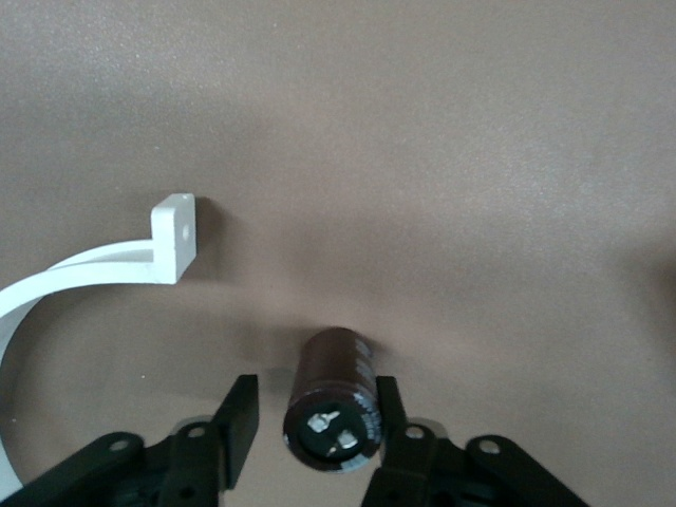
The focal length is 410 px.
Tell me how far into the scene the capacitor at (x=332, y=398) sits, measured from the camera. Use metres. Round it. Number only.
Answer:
0.12
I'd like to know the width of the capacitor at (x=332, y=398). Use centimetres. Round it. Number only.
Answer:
3
